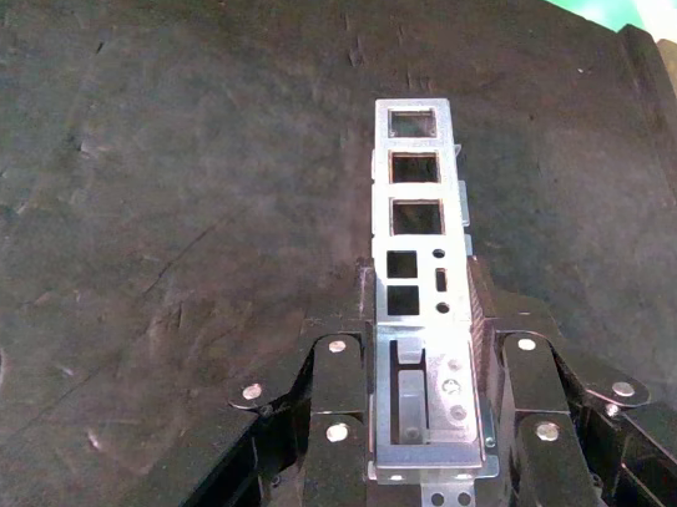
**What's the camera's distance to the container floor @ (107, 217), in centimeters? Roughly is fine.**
Estimated at 15 cm.

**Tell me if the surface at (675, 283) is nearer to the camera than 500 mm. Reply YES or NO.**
YES

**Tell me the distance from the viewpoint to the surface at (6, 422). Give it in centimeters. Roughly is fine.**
Roughly 13 cm from the viewpoint.

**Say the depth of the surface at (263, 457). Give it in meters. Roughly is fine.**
Maybe 0.10 m.

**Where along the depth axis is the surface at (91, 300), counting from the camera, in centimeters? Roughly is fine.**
It's about 15 cm away.

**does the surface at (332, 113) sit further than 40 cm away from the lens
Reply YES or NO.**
NO

